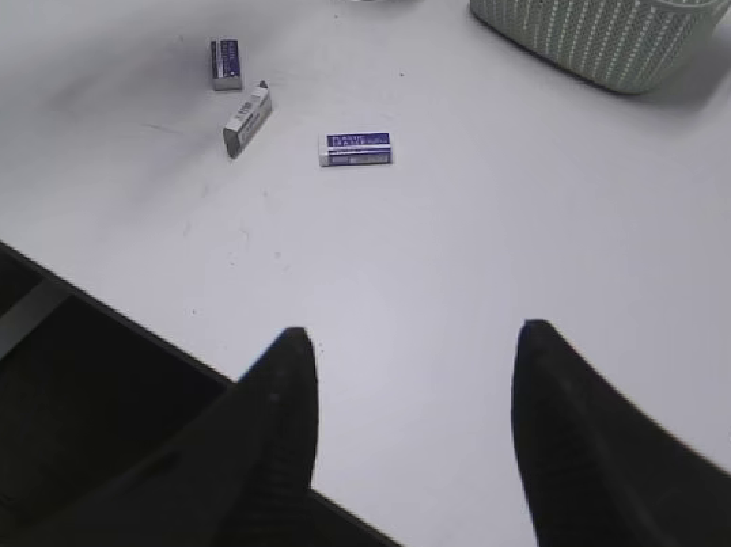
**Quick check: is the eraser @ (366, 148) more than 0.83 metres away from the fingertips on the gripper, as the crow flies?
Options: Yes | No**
No

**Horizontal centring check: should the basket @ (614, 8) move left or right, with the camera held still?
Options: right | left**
left

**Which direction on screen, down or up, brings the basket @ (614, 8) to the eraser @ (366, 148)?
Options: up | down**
down

